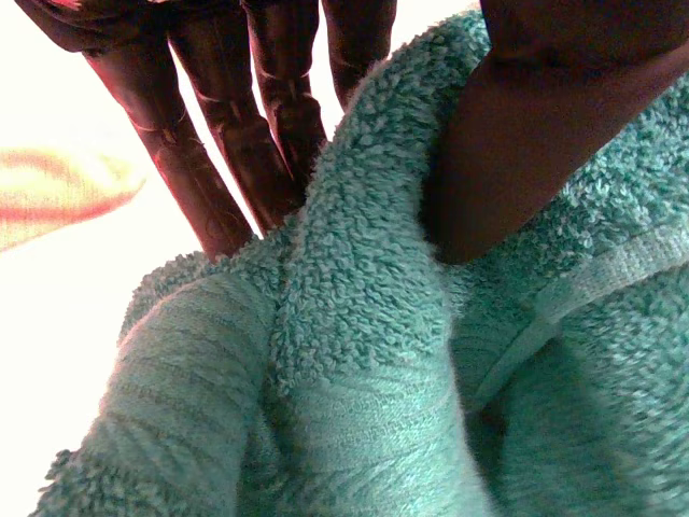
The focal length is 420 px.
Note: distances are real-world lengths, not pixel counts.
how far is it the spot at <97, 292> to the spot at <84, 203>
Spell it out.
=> Three inches.
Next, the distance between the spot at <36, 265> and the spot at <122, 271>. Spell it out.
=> Two inches.
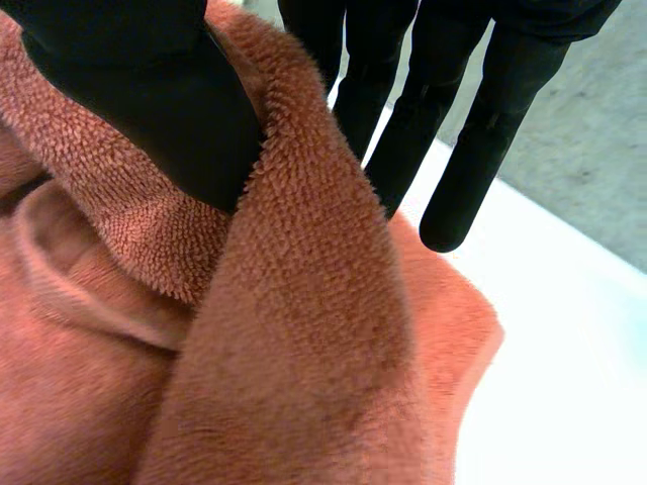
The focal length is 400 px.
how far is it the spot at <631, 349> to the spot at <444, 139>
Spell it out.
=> Nineteen inches.
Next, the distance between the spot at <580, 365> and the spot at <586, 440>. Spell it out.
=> Three inches.
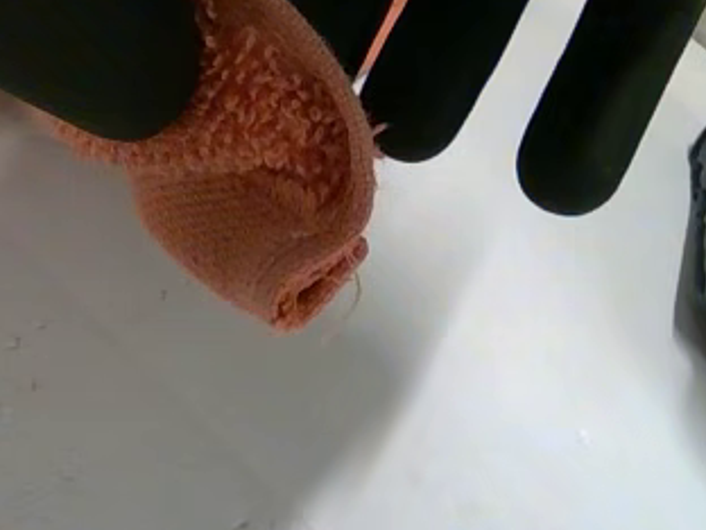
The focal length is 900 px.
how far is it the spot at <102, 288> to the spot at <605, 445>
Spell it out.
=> Five inches.
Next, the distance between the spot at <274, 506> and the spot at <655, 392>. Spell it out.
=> Five inches.
